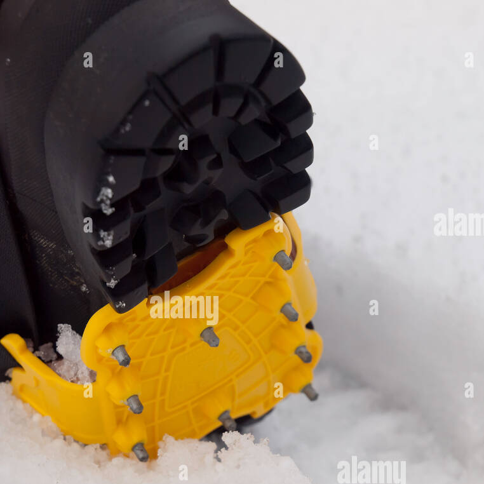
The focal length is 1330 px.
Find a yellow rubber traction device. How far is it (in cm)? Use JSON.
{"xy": [187, 352], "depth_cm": 54.2}
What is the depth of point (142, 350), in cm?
53.2
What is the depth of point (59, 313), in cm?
55.8
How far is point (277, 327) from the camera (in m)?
0.558
